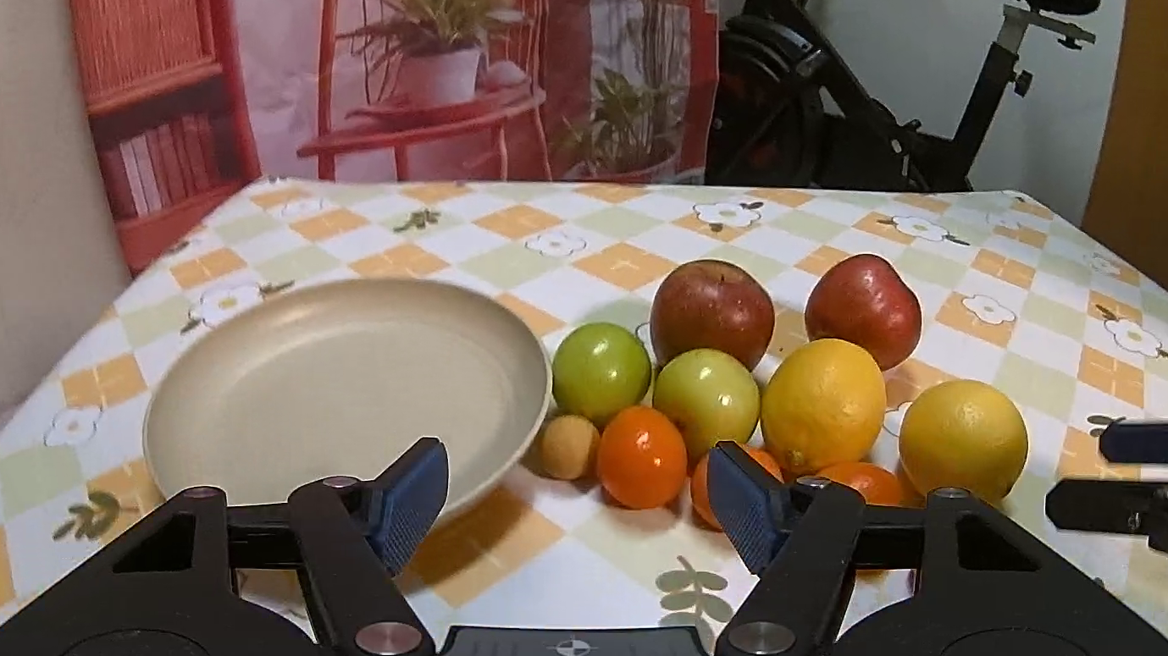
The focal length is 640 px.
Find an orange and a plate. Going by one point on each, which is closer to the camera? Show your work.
Orange: at (640, 454), depth ≈ 23.9 cm
Plate: at (321, 382), depth ≈ 30.7 cm
Depths: 23.9 < 30.7
Closer: orange
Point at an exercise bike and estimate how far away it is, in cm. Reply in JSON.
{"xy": [772, 134], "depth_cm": 143.5}
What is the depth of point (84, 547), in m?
0.204
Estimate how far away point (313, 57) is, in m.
0.772
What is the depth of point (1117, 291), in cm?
40.3
